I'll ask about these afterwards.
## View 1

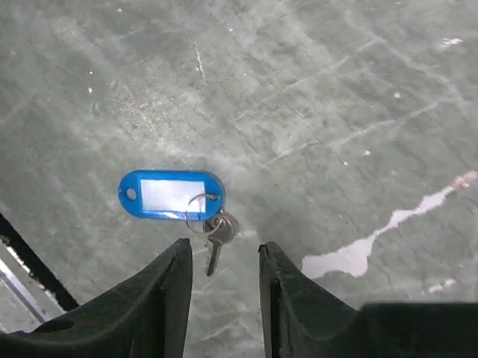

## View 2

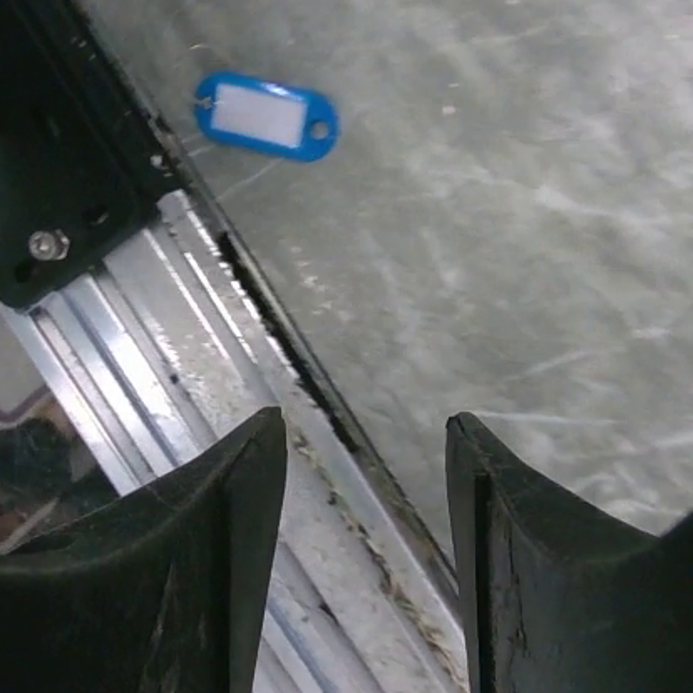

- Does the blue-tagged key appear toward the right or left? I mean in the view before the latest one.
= left
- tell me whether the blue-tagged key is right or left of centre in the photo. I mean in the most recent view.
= left
